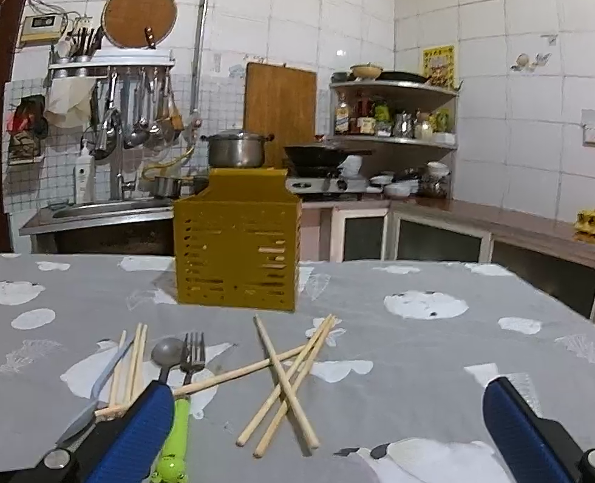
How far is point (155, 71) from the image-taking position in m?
1.529

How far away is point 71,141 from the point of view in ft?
4.724

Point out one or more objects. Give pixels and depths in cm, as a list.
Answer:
- yellow holder (238,252): 44.0 cm

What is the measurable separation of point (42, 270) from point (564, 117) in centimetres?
204.1

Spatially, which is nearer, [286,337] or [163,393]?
[163,393]

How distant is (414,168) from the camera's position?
7.268 feet

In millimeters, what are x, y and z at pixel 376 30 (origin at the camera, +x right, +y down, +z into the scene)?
(496, -1430, 2192)

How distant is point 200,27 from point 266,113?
0.591 m

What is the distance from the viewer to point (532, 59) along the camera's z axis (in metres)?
1.495

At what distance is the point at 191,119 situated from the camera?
65.92 inches

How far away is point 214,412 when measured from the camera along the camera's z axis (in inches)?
9.88

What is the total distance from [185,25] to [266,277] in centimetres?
169.3

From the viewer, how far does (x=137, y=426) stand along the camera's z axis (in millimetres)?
80

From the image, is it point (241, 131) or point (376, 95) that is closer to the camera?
point (241, 131)

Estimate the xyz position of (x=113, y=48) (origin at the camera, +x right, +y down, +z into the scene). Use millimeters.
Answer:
(-861, -903, 1420)

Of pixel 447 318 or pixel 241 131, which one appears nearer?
pixel 447 318

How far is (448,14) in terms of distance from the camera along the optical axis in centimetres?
188.0

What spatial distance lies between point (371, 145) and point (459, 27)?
954mm
